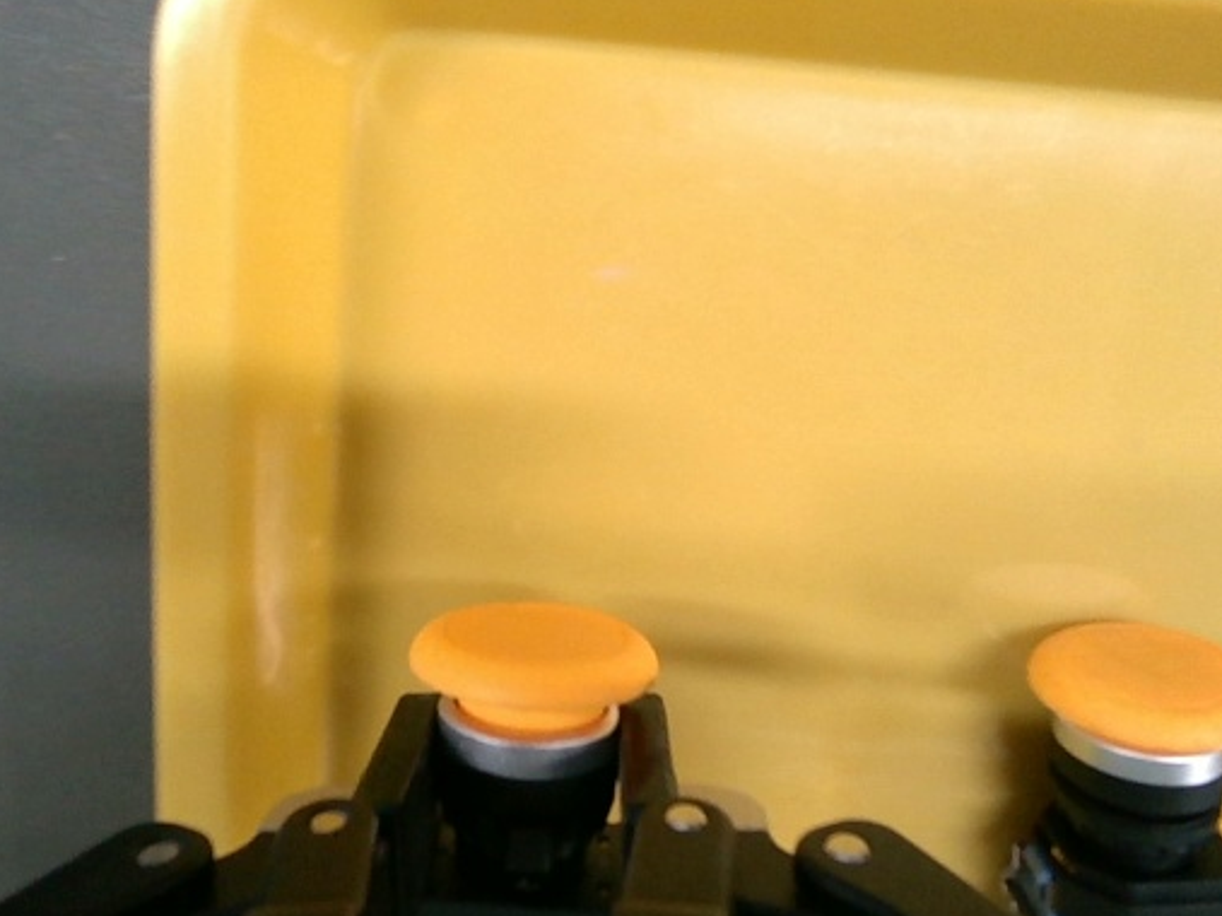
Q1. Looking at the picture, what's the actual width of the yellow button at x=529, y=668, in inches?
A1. 1.5 in

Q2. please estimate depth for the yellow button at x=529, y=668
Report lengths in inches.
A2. 5.4 in

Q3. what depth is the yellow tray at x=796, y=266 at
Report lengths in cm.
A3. 17.9 cm

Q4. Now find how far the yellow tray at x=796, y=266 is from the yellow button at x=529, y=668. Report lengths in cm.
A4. 9.3 cm

